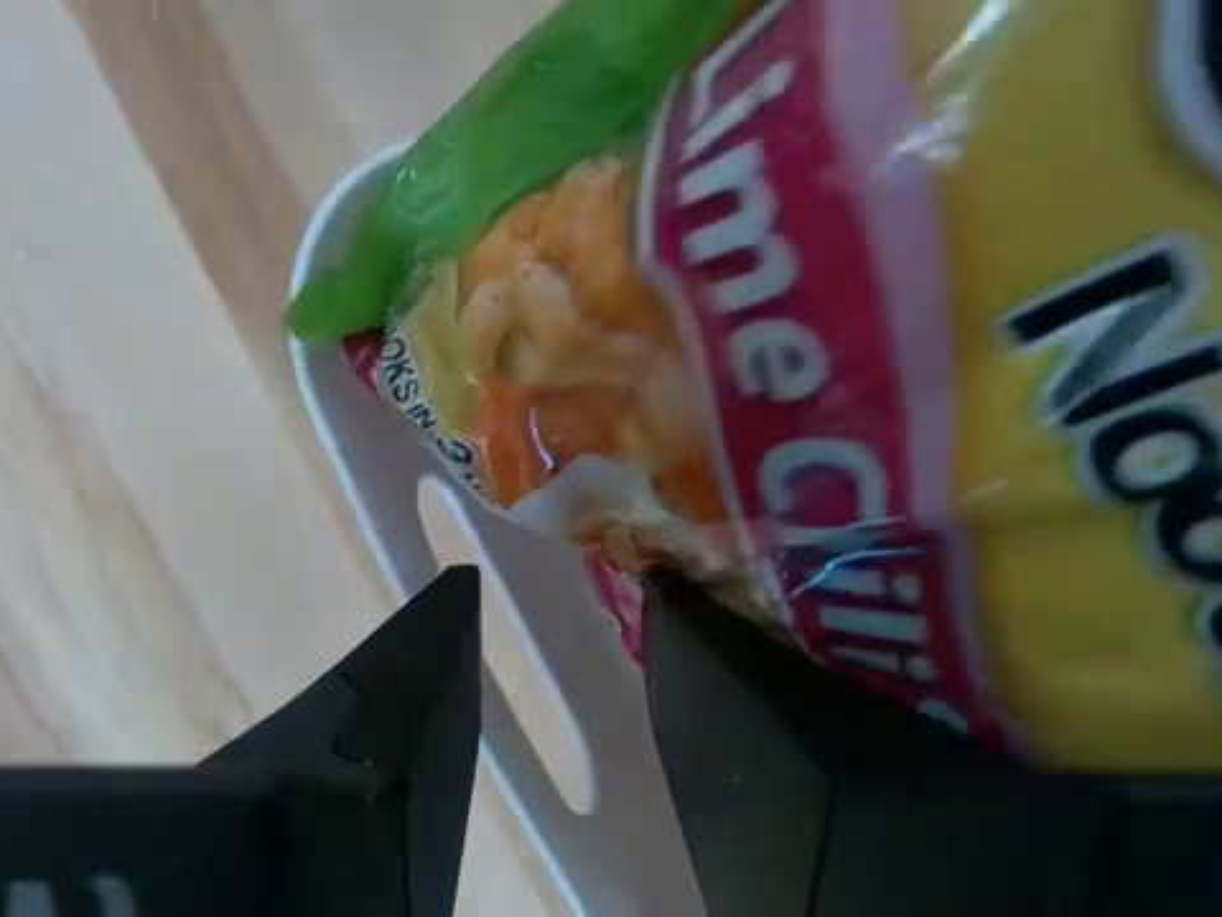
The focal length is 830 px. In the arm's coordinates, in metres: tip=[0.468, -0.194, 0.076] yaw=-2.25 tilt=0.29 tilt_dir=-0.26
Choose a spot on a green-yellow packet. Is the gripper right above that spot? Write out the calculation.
Green-yellow packet: pixel (887, 360)
Where the gripper would land: (578, 515)
Error right in the picture ~ 0.023 m
Error up in the picture ~ 0.030 m
Picture right, in the arm's axes = (cos(yaw), sin(yaw)) = (cos(-2.25), sin(-2.25)) = (-0.628, -0.778)
Picture up, in the arm's axes = (-sin(yaw), cos(yaw)) = (0.778, -0.628)
Move = error right * picture right + error up * picture up = 0.023 * (-0.628, -0.778) + 0.030 * (0.778, -0.628) = (0.009, -0.037) m
Goal = tip + move = (0.468, -0.194) + (0.009, -0.037) = (0.477, -0.231) m
Distance to move = sqrt(0.009**2 + (-0.037)**2) = 0.038 m
Lined up (within 0.02 m)? 0.038 >= 0.02, so no
